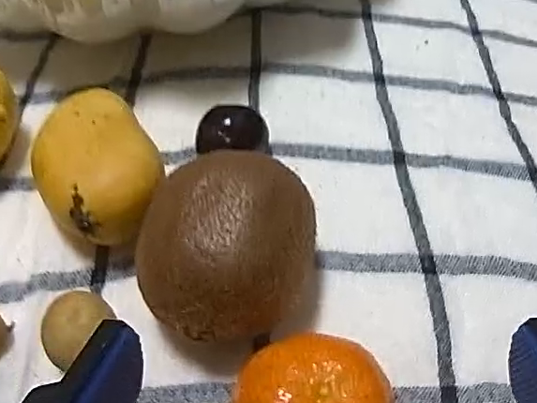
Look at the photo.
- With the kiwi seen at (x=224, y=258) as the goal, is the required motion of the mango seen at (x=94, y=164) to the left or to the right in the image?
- Right.
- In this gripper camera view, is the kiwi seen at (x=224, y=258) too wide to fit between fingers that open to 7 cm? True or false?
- False.
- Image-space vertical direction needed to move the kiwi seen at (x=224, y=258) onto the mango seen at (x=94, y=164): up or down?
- Up.
